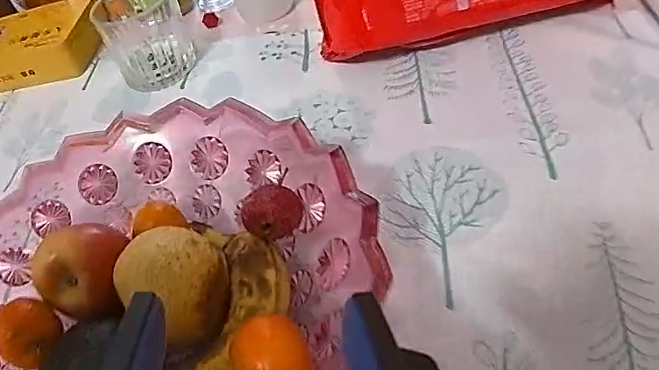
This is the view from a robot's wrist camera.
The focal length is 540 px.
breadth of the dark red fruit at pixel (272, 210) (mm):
34
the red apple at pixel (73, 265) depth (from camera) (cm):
30.3
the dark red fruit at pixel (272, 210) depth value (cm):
30.3
